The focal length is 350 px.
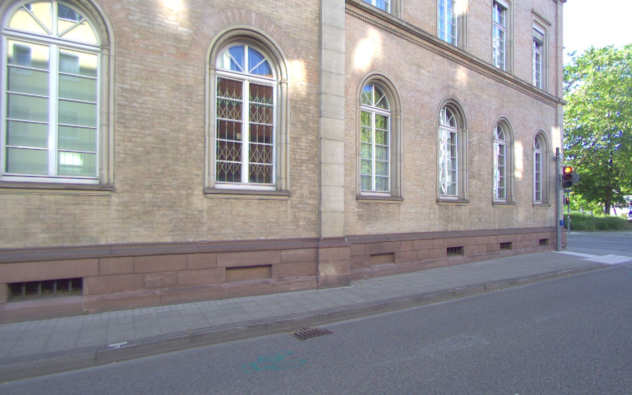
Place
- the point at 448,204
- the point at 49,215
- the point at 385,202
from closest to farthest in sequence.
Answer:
the point at 49,215 → the point at 385,202 → the point at 448,204

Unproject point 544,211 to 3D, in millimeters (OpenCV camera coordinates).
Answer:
(9176, 520, 13955)

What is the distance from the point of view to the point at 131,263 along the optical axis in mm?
5356

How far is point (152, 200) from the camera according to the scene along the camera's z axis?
5.61 meters

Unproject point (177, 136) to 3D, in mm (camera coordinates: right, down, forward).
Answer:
(-2253, -958, 5809)

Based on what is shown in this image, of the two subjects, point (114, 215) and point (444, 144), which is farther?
point (444, 144)

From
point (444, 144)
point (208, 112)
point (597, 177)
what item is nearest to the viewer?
point (208, 112)

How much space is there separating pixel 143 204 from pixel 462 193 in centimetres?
864

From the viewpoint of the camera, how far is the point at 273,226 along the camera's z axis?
6.53 metres

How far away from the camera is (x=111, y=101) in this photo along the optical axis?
213 inches

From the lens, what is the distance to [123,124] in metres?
5.47

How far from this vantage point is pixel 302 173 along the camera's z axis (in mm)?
6831

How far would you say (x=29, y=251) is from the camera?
490 cm

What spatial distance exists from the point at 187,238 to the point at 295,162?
235cm

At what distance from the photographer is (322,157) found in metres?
6.92

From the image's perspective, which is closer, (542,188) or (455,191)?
(455,191)

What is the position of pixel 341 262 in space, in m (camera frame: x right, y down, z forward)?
(0.50, 1.26, 7.01)

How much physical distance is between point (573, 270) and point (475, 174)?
11.9 feet

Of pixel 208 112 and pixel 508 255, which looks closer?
pixel 208 112

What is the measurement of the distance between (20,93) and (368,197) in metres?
6.33

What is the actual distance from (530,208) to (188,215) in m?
12.6

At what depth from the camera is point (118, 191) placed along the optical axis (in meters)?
5.39

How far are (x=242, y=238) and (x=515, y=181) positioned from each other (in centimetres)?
1057
